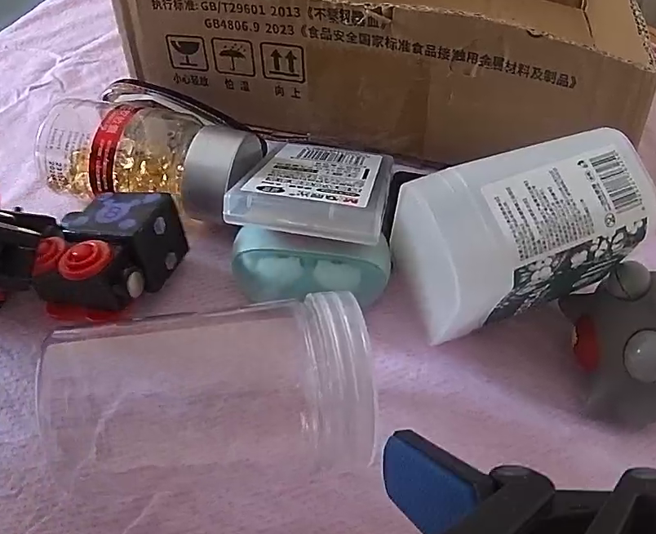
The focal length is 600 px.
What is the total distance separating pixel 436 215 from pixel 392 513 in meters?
0.089

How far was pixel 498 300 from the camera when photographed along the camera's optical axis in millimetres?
178

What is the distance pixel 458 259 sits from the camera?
0.167 m

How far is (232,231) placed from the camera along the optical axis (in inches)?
9.83

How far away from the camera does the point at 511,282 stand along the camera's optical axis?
0.172m

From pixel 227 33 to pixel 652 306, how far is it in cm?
20.6

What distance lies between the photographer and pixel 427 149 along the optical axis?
0.272 metres

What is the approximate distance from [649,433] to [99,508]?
192mm

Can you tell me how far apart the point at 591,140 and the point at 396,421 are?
0.112 meters

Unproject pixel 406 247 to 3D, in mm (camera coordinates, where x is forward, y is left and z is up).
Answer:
(198, -26, 6)

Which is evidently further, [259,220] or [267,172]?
[267,172]

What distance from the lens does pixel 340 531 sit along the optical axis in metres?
0.169

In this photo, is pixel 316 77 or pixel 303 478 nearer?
pixel 303 478

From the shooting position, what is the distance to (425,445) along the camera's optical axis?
0.124 m

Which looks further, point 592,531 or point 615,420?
point 615,420

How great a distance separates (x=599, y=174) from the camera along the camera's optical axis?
177 mm

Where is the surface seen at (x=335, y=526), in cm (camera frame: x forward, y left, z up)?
(17.0, -0.5, -7.6)
